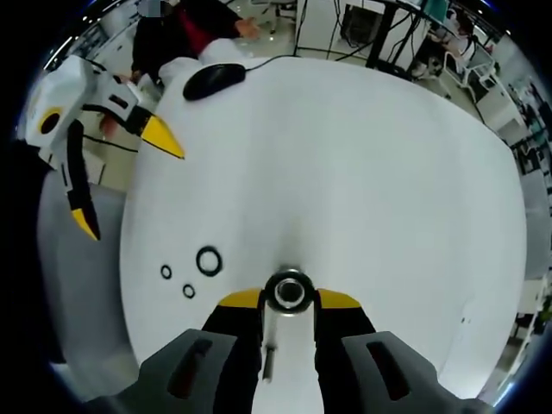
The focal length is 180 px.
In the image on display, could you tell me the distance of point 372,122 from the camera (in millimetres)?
223

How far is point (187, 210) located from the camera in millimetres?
206

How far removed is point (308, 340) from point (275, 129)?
0.26 meters

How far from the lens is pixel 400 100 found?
232mm

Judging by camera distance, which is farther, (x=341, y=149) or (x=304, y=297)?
(x=341, y=149)

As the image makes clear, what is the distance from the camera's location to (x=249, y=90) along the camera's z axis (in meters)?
0.24

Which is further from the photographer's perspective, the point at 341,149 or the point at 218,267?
the point at 341,149

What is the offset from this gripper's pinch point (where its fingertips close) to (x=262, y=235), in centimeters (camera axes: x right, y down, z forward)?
(-2.5, -3.6, 7.2)

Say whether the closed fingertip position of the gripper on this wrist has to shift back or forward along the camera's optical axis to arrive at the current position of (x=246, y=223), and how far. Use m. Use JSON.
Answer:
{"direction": "forward", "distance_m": 0.075}

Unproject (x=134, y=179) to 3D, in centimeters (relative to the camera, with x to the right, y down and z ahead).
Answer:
(-23.5, -5.0, 21.9)

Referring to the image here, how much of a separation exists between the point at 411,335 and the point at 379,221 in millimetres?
181

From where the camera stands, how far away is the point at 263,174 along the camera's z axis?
0.692ft

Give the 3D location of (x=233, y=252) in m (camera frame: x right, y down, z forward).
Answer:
(-0.054, 0.046, 0.195)

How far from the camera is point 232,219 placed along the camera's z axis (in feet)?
0.66

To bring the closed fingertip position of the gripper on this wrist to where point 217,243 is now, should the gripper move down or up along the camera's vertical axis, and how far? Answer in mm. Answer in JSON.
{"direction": "up", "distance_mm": 25}

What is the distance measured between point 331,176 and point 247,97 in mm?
175

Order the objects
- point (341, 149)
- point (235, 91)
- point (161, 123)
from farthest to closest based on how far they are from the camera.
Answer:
point (235, 91) → point (341, 149) → point (161, 123)

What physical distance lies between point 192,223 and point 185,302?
0.329 ft

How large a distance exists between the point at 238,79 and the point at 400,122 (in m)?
0.27

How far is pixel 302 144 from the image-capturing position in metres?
0.22

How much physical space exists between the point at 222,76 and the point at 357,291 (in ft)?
1.16

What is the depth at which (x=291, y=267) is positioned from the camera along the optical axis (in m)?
0.19

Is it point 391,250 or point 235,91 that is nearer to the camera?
point 391,250

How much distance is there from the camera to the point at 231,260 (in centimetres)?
19.3

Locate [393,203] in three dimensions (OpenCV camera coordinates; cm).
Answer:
(14.0, -1.0, 20.0)

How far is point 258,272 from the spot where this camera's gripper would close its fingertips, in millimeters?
71

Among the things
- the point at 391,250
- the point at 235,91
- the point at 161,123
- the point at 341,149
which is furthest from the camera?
the point at 235,91
